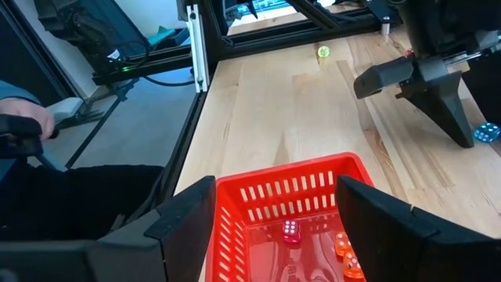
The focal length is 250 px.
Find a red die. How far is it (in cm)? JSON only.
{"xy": [291, 230], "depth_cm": 20.3}
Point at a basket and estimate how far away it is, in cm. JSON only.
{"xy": [290, 188], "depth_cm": 20.6}
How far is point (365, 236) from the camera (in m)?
0.083
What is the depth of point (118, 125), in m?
2.008
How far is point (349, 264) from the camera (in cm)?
17.9
